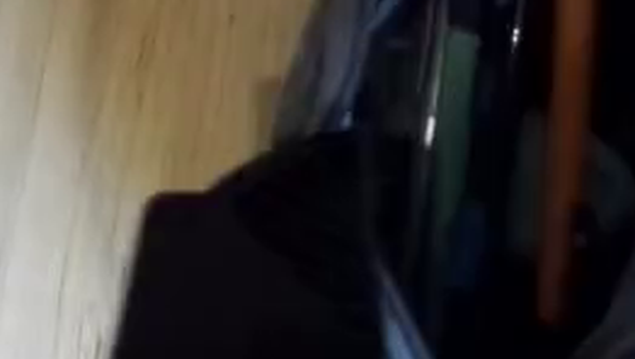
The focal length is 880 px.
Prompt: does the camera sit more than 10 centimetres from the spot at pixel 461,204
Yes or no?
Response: Yes

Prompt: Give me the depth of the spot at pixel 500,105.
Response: 25.0 centimetres

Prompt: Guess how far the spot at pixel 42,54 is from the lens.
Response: 29.3 centimetres

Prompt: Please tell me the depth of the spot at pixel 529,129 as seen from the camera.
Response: 25.0 centimetres

